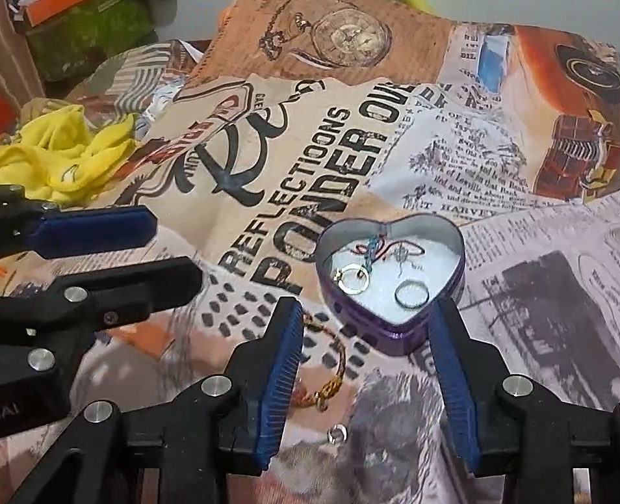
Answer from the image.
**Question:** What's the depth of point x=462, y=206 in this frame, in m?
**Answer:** I'd say 0.324 m.

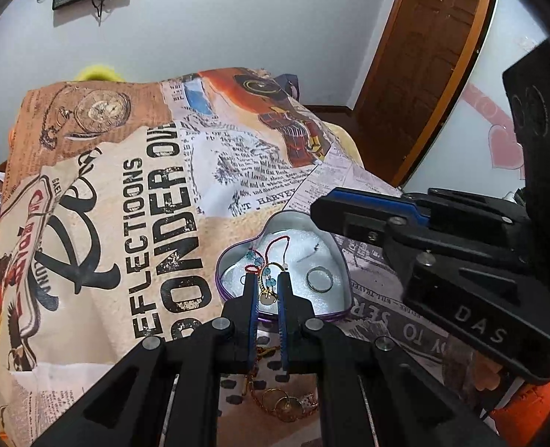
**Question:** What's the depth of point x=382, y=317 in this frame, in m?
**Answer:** I'd say 0.170 m.

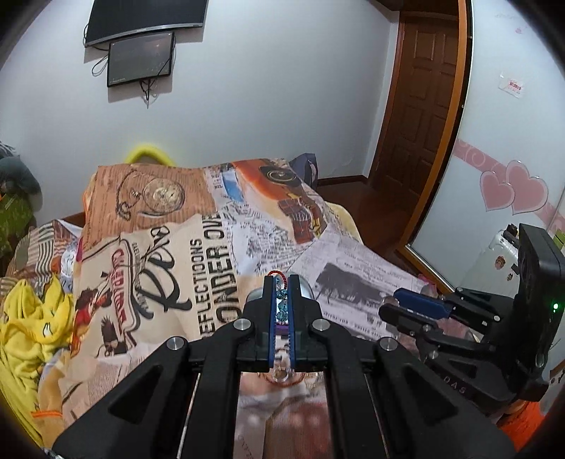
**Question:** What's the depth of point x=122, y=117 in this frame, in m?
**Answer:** I'd say 0.909 m.

